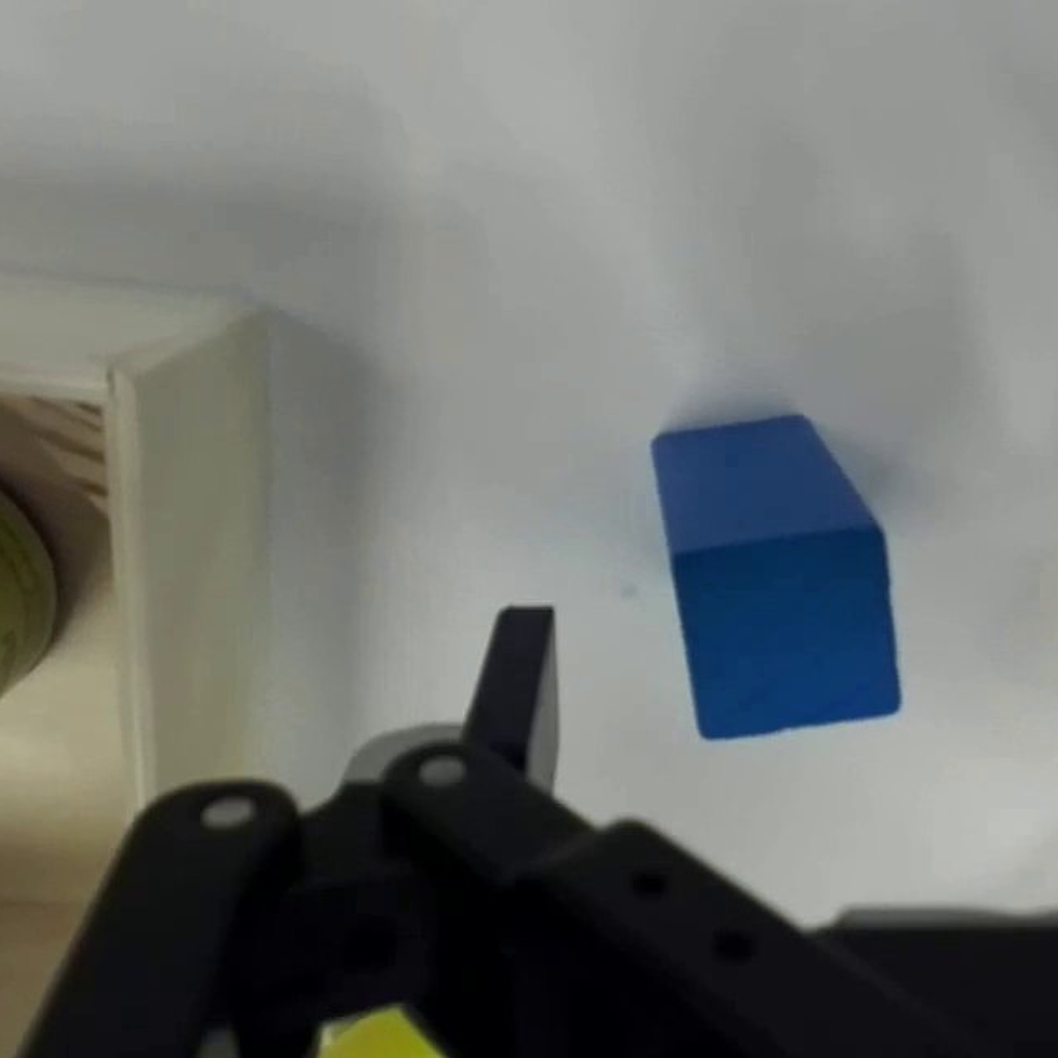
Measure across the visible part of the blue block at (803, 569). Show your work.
True size ~ 3.0 cm
Edge pixels: (675, 588), (885, 558)
Apparent size = sqrt((885 - 675)**2 + (588 - 558)**2) = 212 px
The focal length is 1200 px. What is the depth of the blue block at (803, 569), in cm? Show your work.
Distance from the camera = focal length * true size / apparent size = 1200 * 3.0 / 212 = 17.0 cm
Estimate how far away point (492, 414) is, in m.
0.221
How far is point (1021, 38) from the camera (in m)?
0.203
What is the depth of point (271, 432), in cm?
22.1
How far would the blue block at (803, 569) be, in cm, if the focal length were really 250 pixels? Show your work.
Distance from the camera = focal length * true size / apparent size = 250 * 3.0 / 212 = 3.5 cm
